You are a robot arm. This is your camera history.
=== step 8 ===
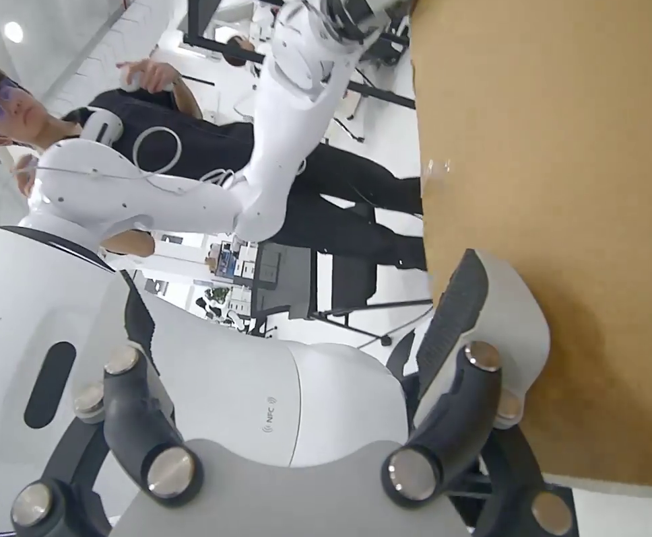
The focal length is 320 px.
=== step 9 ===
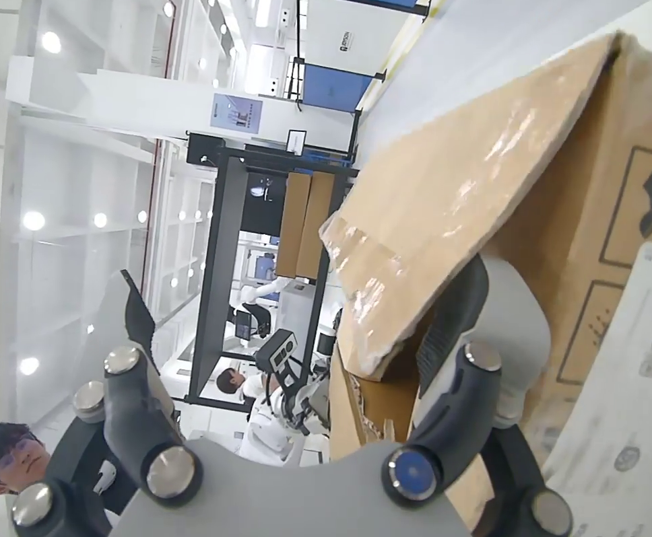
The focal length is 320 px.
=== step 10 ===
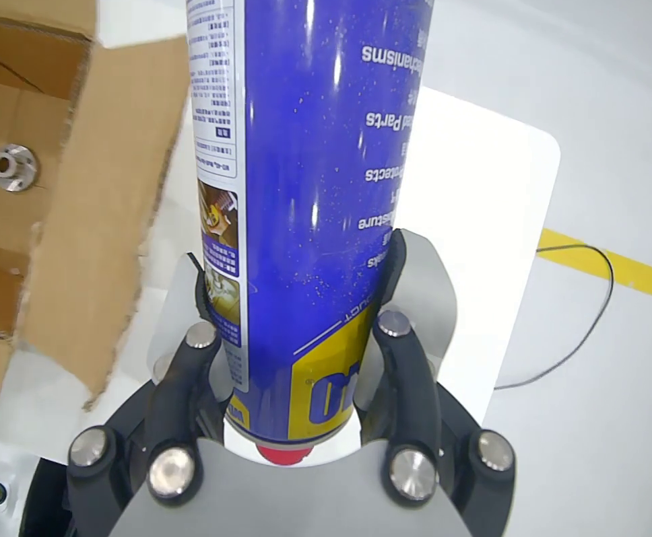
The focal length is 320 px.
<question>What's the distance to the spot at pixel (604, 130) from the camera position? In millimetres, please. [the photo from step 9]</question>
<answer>That's 86 millimetres.</answer>
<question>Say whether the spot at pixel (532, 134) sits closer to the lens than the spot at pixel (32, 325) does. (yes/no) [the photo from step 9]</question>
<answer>Yes.</answer>
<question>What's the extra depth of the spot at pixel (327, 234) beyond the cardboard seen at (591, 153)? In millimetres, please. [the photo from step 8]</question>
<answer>Around 879 millimetres deeper.</answer>
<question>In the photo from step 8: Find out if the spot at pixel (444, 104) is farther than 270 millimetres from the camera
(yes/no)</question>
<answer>No.</answer>
